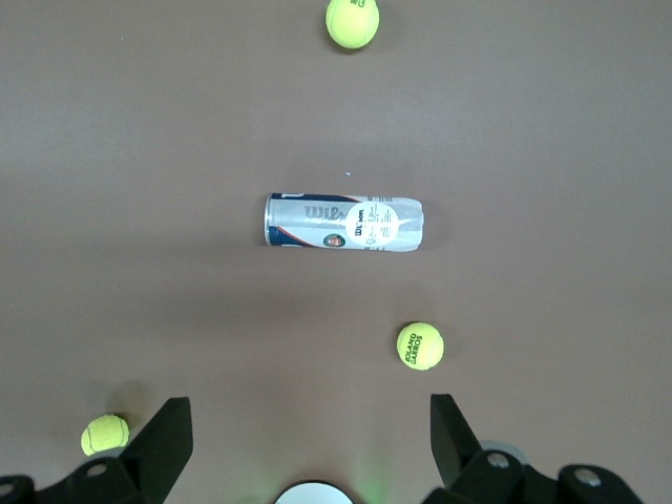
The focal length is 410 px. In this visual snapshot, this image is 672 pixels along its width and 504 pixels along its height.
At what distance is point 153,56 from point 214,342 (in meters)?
0.43

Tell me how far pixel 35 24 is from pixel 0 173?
8.57 inches

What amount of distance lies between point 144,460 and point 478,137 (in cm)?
57.6

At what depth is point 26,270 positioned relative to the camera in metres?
0.62

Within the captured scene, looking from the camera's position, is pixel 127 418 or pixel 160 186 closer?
pixel 160 186

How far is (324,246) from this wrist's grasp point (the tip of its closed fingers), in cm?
39.7

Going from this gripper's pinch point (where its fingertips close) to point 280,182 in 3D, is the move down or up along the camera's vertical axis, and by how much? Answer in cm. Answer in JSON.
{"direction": "up", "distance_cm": 16.4}

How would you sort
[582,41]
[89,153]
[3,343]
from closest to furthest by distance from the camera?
1. [582,41]
2. [89,153]
3. [3,343]

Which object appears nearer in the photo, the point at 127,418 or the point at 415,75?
the point at 415,75

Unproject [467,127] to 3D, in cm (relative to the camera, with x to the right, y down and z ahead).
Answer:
(18.4, -18.0, 57.7)

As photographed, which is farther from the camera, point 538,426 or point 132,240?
point 538,426

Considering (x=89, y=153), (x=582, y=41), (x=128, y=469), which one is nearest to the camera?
(x=128, y=469)

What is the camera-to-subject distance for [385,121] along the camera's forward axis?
577 millimetres

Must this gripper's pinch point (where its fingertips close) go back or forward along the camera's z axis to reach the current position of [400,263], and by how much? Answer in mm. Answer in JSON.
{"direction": "forward", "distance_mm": 452}

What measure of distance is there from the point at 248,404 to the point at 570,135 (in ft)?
2.10

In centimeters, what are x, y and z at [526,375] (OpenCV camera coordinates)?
(30.2, 19.5, 64.8)

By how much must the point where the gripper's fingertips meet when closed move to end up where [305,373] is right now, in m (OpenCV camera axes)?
(-0.043, 0.132, 0.488)

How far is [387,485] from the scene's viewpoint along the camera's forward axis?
2.266 feet

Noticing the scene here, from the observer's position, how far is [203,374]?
25.77 inches

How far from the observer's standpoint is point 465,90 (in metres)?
0.57

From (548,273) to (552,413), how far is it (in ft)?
0.78

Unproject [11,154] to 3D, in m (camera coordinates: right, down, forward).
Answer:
(-0.481, -0.145, 0.591)

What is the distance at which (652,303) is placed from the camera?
0.62 metres

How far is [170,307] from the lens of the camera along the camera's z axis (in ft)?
2.08

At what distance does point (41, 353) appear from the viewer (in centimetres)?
65.1

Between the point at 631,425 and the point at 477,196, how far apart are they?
1.528 feet

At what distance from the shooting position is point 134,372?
65.5 centimetres
